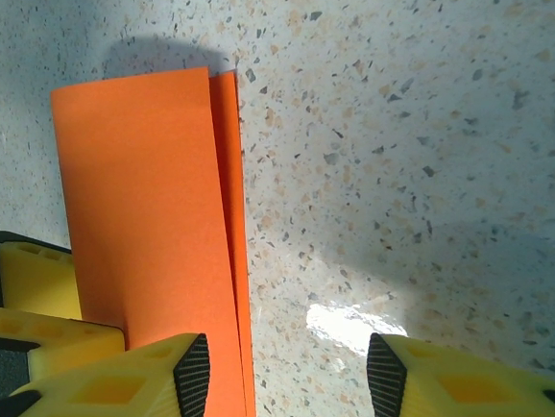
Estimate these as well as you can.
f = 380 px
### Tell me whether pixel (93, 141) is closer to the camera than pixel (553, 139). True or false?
false

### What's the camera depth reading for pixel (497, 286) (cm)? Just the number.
8.2

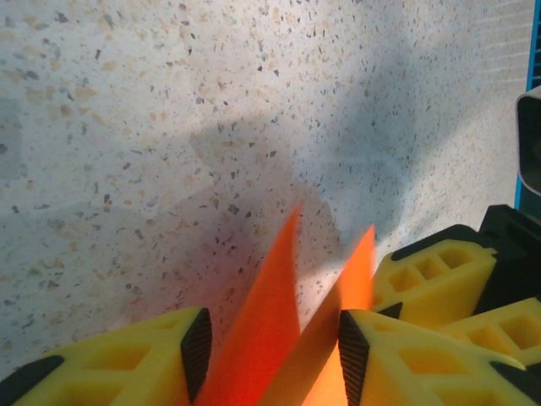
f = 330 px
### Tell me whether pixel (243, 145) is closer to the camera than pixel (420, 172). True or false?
true

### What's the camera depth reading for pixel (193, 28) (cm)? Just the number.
10.2

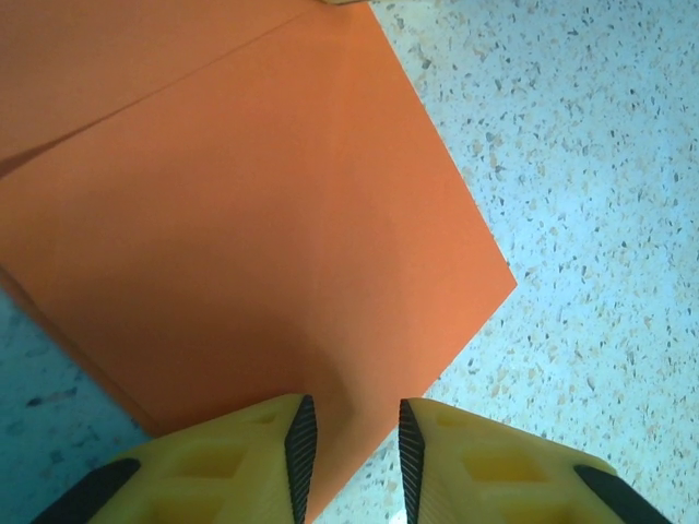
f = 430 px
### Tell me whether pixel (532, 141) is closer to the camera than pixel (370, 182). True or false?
false

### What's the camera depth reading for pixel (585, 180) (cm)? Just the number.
14.4

